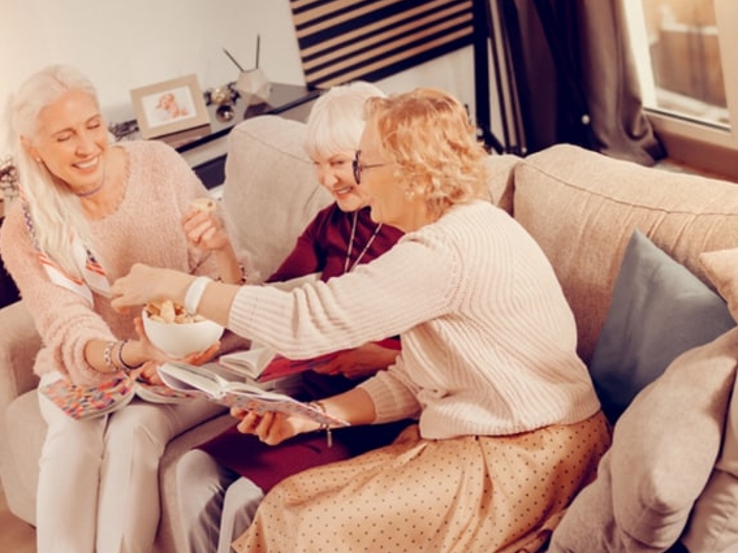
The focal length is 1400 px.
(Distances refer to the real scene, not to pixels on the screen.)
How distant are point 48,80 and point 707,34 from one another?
306 cm

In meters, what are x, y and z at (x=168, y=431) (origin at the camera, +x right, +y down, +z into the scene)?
(-0.42, 0.33, 2.92)

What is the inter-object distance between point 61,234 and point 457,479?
1.11m

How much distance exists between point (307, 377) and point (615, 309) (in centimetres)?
63

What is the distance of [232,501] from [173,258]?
2.37ft

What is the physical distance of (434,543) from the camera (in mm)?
2245

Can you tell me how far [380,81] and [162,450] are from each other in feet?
7.90

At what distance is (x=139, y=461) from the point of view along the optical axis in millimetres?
2852

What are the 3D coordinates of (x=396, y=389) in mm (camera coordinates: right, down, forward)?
(48, 201, 2493)

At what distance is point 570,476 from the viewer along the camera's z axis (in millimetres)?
2288

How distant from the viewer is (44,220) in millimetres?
2932

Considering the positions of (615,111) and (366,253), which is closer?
(366,253)

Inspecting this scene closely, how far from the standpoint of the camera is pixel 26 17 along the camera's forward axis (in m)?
4.13

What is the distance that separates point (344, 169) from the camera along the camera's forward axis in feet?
8.86

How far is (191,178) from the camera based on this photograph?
315cm

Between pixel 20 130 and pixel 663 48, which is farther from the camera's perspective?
pixel 663 48

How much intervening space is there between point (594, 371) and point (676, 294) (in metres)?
0.24

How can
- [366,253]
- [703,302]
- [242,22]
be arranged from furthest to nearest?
[242,22]
[366,253]
[703,302]

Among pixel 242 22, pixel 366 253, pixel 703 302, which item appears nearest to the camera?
pixel 703 302

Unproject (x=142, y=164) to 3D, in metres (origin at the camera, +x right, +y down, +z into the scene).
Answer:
(-0.50, -0.25, 3.09)

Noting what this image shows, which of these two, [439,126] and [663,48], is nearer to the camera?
[439,126]

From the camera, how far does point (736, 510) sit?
79.0 inches

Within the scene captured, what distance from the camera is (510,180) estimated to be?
2.77 m
